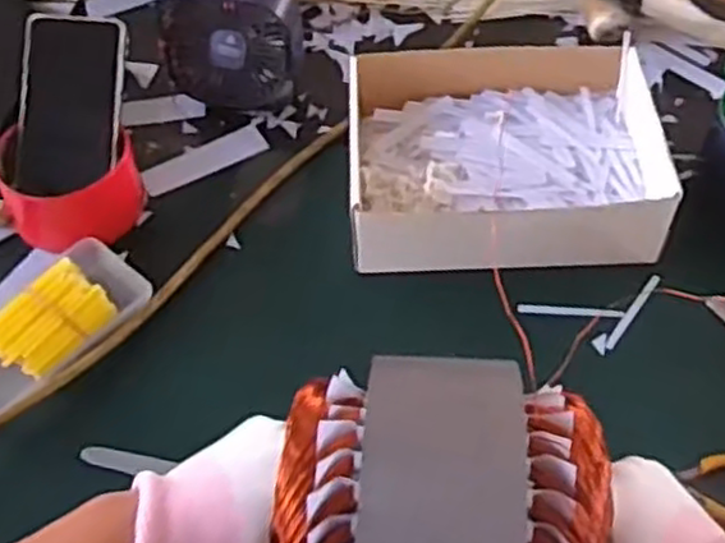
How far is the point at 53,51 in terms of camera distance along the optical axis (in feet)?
2.286

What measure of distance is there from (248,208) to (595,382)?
0.314 metres

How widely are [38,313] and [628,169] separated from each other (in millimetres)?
475

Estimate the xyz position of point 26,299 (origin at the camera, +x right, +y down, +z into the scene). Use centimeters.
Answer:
(-24.7, 1.9, 65.6)

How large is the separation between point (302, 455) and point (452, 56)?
0.476 metres

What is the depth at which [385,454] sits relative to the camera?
14.87 inches

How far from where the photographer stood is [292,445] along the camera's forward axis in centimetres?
40.4

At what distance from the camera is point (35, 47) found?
2.302ft

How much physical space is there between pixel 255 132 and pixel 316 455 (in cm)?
45.5

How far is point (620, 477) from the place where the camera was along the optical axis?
17.28 inches

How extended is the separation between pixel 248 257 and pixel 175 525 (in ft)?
1.054

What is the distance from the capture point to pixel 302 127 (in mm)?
792

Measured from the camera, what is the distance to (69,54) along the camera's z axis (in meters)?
0.695

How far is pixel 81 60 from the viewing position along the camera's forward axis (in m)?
0.694

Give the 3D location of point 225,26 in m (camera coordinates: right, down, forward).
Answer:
(-0.120, -0.219, 0.763)

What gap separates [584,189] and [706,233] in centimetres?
11.1

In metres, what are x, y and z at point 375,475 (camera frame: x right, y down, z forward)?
(0.006, 0.087, 0.377)

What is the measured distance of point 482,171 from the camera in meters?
0.700
